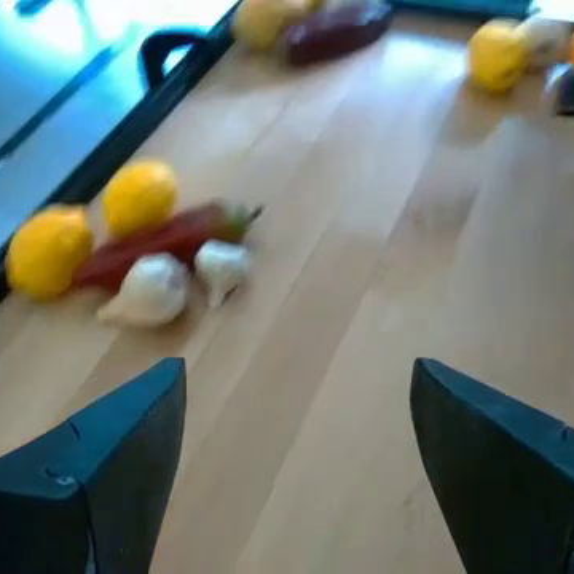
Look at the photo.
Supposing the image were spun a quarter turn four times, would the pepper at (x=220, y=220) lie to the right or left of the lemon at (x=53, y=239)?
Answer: right
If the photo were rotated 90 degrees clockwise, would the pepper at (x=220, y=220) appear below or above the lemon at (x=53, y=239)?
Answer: below
